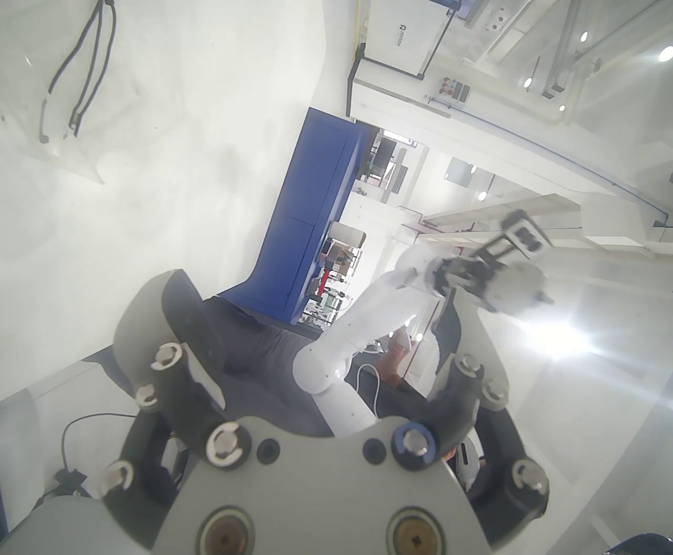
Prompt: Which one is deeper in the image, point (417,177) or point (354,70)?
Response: point (417,177)

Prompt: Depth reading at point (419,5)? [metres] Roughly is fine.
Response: 2.9 m

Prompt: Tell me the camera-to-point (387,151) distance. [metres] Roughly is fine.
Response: 6.5 m

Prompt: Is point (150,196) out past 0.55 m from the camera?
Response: no

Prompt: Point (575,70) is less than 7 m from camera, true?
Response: yes

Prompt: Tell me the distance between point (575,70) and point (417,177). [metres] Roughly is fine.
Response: 3.7 m

